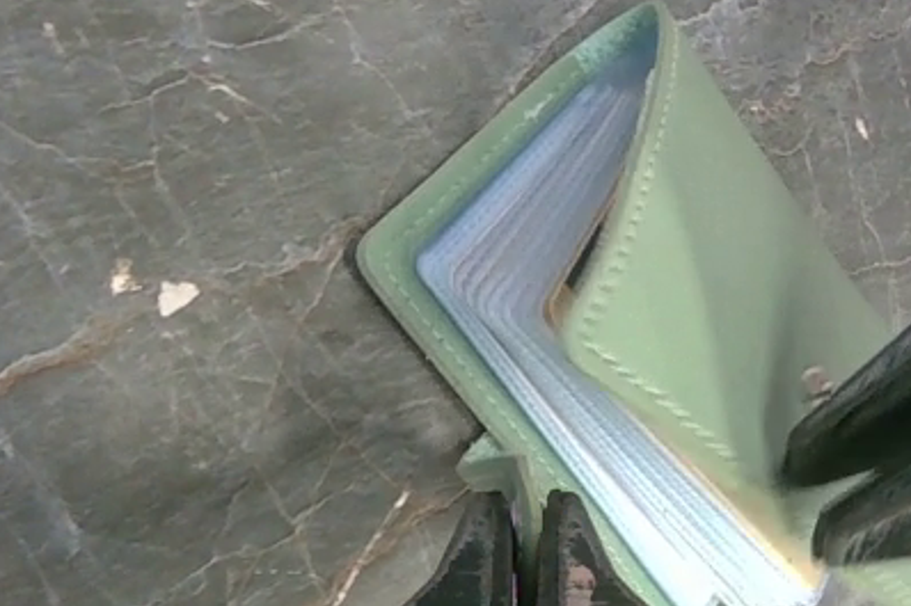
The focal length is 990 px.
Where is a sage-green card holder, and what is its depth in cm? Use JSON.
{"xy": [603, 270], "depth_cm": 13.7}
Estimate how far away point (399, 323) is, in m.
0.16
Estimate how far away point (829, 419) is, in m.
0.14
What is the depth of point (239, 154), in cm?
14.8
